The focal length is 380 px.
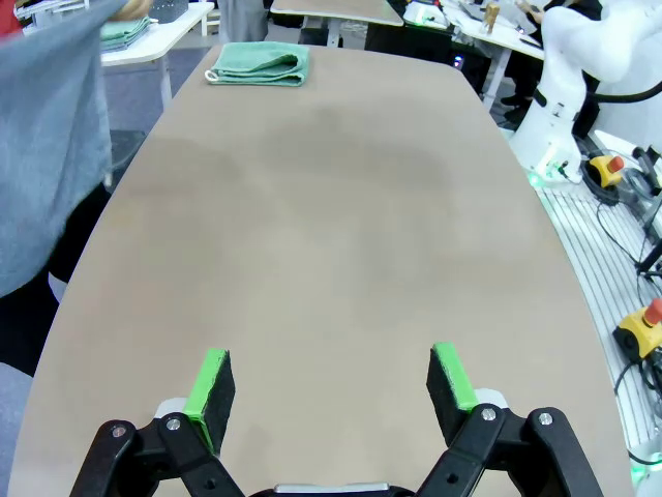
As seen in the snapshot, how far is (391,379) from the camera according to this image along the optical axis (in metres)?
0.31

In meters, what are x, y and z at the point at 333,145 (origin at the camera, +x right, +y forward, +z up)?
(0.006, 0.525, 0.158)

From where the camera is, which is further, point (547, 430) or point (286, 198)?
point (286, 198)

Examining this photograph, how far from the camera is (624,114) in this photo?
2263mm

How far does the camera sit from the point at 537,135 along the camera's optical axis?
2.432ft

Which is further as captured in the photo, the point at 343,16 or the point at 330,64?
the point at 343,16

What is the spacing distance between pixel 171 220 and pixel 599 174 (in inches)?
39.93

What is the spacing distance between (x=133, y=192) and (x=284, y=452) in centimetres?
35.5

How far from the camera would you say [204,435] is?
10.1 cm

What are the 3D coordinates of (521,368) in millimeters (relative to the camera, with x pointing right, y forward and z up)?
(191, 328, -112)

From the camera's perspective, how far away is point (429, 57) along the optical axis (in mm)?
1678

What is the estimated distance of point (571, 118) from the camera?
684mm

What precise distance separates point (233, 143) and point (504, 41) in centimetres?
172.2

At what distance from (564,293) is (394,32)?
5.365 feet

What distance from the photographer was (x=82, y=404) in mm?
257

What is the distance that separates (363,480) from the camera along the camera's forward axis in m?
0.25

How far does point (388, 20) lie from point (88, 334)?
5.697 feet

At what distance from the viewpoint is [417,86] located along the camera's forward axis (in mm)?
706

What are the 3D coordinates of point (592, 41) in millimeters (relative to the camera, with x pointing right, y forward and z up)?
(502, 503, 407)

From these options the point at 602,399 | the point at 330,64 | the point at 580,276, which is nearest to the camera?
the point at 602,399

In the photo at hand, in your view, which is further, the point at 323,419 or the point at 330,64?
the point at 330,64

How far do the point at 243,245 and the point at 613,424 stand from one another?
1.471ft

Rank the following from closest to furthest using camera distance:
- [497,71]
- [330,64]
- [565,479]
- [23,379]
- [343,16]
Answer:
[565,479] → [330,64] → [23,379] → [343,16] → [497,71]
